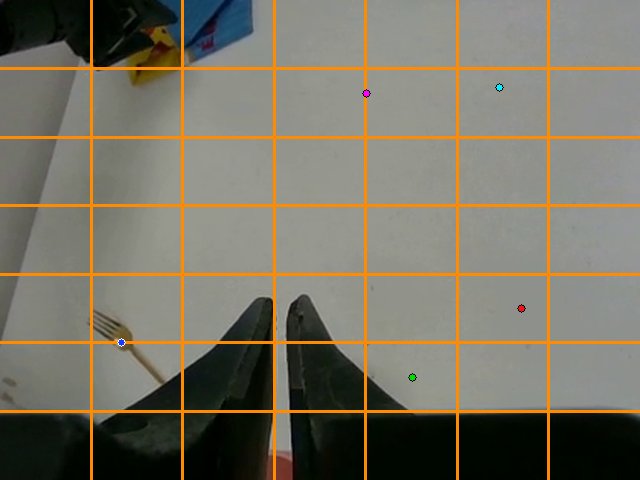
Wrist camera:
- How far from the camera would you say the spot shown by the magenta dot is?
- Around 54.2 cm.
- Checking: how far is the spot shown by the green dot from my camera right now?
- It's roughly 47.4 cm from the lens.
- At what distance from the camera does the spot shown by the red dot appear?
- That's 43.6 cm.
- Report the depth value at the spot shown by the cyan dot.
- Its depth is about 47.5 cm.
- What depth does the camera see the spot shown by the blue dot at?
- About 65.0 cm.
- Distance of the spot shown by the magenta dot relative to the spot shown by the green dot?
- Just about 25.0 cm.
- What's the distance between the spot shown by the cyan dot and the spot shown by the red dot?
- Looks like 17.3 cm.
